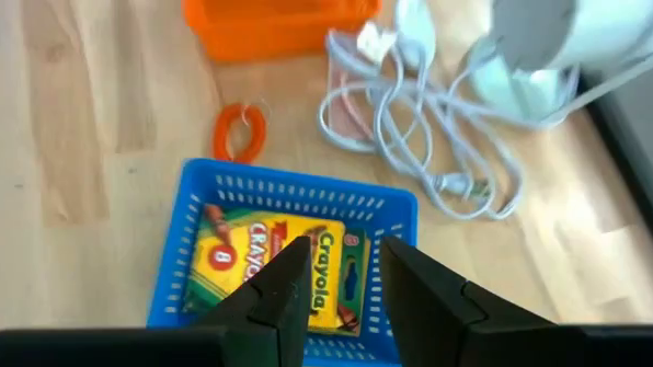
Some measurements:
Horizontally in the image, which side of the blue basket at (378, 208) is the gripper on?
left

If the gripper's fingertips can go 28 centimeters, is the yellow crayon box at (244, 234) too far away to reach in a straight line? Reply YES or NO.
NO

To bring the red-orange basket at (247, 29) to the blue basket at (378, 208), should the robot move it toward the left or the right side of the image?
right

